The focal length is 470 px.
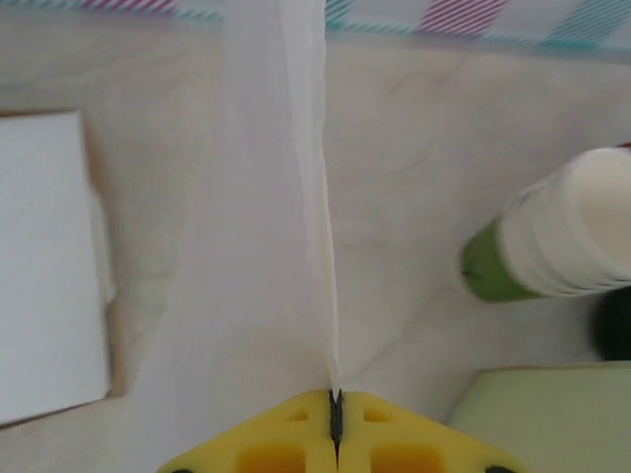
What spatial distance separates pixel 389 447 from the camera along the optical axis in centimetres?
6.8

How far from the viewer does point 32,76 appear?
0.403m

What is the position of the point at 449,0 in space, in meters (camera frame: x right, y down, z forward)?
(0.143, -0.252, 0.490)

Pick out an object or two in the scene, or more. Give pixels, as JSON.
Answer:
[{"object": "napkin", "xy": [300, 194]}]

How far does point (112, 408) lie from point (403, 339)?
0.236m

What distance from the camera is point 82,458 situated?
32.7 centimetres

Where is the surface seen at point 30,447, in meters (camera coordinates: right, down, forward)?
(-0.197, 0.146, 0.322)

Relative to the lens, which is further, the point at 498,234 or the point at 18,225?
the point at 498,234

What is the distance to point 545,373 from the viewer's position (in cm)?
32.1

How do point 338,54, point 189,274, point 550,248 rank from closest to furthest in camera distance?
1. point 550,248
2. point 189,274
3. point 338,54

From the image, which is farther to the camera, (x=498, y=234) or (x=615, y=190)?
(x=498, y=234)

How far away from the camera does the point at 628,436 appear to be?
0.219 m

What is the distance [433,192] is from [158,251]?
0.854 feet

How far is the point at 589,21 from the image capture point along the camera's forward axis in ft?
1.787

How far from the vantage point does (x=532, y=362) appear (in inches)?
16.67

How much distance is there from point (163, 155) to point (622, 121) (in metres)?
0.526

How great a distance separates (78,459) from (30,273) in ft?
0.446

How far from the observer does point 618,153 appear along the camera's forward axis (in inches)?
11.51
